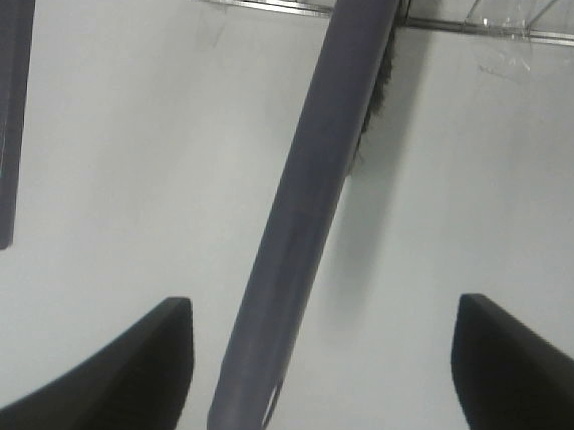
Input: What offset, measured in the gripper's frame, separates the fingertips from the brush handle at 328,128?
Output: right: 0.005 m, up: 0.025 m and forward: 0.110 m
